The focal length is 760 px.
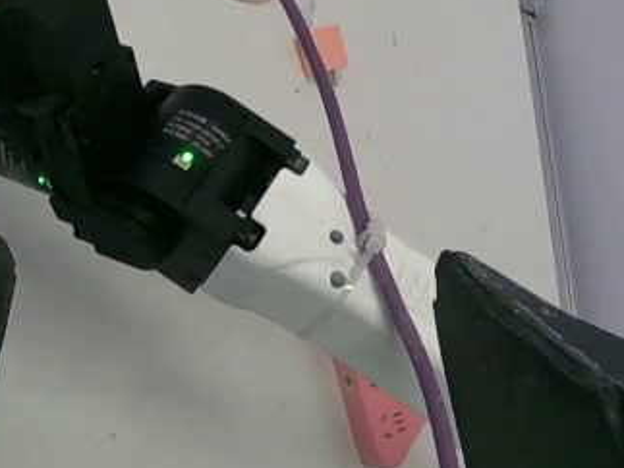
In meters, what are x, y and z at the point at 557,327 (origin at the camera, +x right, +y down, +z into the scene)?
(0.033, 0.013, 0.106)

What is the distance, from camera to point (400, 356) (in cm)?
34.1

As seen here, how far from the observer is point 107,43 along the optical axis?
318 millimetres

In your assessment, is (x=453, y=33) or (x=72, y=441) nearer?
(x=72, y=441)

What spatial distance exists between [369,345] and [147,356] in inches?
10.47

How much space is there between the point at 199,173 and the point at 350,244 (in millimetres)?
74

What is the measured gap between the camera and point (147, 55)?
615 millimetres

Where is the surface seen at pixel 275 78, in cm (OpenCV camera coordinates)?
(-3.5, -14.6, 70.0)

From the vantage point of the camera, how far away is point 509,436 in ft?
0.365

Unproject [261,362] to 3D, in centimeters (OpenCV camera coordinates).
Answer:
(-4.1, 10.3, 62.1)

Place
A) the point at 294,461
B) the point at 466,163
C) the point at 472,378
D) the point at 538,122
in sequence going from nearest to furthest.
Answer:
the point at 472,378 → the point at 294,461 → the point at 466,163 → the point at 538,122

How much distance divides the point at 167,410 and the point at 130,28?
30.8cm

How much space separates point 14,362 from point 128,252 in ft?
0.720

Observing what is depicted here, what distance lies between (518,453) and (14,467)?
450 millimetres

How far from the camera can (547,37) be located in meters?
1.061

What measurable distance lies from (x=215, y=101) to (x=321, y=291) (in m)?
0.097

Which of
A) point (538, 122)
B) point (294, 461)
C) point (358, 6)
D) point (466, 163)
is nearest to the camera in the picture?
point (294, 461)

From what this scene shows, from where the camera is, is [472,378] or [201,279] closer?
[472,378]

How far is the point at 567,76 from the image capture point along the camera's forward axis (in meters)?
1.031

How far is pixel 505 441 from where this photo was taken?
0.371 ft

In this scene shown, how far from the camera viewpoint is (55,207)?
0.333 m

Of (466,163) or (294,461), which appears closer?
(294,461)

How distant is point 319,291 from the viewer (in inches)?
12.85
